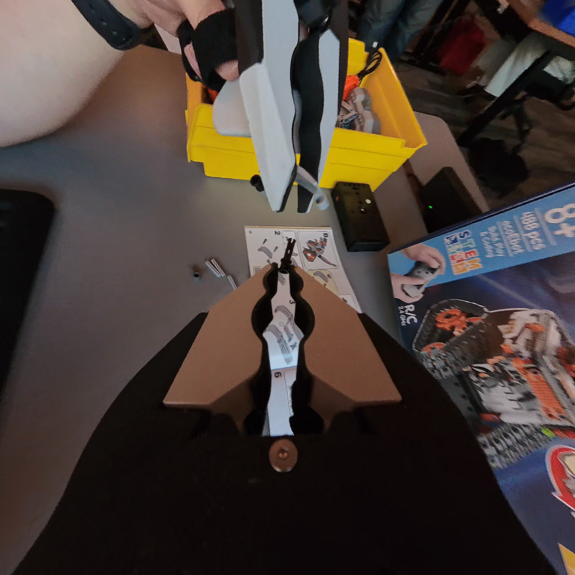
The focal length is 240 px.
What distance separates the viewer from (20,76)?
0.657 ft

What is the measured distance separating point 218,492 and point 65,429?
0.236 m

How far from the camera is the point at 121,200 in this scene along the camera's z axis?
0.281 meters

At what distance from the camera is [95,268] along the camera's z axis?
246 millimetres

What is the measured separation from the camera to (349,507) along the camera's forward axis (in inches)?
1.70

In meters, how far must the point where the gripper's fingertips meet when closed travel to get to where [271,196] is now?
0.042

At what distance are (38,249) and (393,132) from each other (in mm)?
456

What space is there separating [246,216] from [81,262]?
185 mm

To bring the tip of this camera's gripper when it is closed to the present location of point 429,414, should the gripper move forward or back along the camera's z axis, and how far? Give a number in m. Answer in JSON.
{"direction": "back", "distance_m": 0.092}

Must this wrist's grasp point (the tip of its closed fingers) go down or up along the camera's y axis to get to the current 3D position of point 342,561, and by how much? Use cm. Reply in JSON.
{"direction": "down", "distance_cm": 5.6}

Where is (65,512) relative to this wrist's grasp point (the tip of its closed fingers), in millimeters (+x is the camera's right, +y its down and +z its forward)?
(-41, 56, -107)

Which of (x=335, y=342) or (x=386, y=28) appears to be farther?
(x=386, y=28)

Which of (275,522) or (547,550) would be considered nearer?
(275,522)

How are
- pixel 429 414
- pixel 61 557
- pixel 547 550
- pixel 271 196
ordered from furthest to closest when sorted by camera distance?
pixel 547 550, pixel 271 196, pixel 429 414, pixel 61 557

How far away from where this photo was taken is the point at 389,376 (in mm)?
71

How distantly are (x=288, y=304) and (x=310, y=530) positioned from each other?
0.767ft

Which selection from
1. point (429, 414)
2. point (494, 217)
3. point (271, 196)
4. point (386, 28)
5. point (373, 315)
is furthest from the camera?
point (386, 28)

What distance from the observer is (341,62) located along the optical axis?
0.152m

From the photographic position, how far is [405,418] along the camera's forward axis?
0.060 metres

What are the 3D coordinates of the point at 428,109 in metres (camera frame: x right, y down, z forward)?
(1.217, -1.537, 2.083)

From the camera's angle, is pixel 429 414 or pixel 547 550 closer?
pixel 429 414

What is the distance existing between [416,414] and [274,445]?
0.120 feet

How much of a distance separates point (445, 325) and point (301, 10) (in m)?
0.273

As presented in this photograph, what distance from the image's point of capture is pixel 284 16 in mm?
112

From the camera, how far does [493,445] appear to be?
199mm

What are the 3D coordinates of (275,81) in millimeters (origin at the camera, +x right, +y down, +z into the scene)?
(-5, -97, 114)

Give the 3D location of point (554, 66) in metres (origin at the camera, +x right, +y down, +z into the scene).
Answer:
(1.853, -1.537, 1.676)
